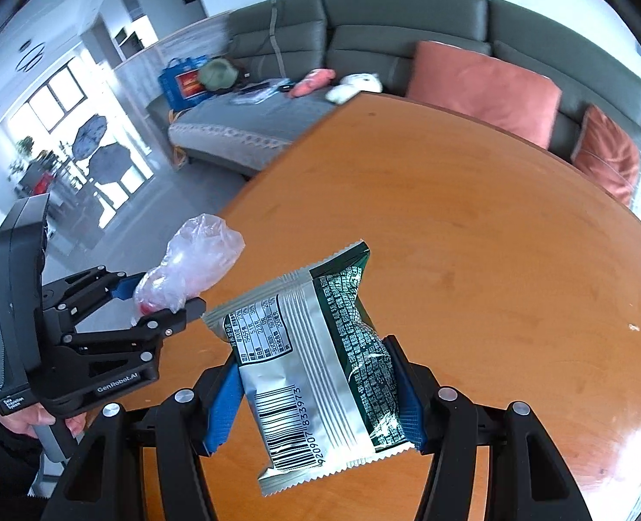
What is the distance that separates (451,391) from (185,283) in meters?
0.156

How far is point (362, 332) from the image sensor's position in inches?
3.97

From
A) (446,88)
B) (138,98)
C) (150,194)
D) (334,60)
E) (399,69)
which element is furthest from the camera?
(150,194)

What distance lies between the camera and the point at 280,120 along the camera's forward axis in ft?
2.913

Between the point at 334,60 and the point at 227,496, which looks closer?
the point at 227,496

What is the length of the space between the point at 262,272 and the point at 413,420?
0.219m

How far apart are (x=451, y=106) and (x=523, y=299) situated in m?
0.789

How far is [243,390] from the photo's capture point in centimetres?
9.6

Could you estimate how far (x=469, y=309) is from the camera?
0.206 m

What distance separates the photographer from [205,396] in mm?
73

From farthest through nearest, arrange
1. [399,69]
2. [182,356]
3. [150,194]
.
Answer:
[150,194] > [399,69] > [182,356]

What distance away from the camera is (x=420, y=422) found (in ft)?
0.214

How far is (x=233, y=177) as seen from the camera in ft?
4.590

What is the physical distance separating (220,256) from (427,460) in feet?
0.699

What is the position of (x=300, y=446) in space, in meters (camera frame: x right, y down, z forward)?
(-0.007, 0.069, 0.081)

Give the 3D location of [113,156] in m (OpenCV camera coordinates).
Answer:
(-2.432, -1.284, 2.283)

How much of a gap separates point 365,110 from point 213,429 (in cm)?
46.1

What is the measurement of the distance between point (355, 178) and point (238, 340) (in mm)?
259

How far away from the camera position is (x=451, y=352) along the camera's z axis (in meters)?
0.191

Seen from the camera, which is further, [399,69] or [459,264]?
[399,69]

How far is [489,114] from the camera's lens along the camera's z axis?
63.6cm

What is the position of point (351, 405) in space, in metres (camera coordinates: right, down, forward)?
(0.012, 0.053, 0.087)
